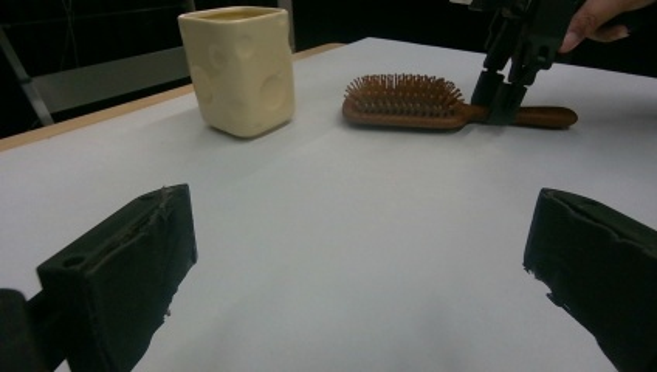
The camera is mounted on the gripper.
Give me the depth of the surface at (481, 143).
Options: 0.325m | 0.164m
0.325m

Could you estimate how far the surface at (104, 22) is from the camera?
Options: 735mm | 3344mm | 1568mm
1568mm

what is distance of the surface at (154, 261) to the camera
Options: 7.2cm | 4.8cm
7.2cm

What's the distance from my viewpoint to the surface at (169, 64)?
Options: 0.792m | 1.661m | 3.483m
1.661m

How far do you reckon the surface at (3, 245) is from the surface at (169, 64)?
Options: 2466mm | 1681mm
1681mm

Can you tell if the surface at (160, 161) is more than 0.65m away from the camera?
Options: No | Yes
No

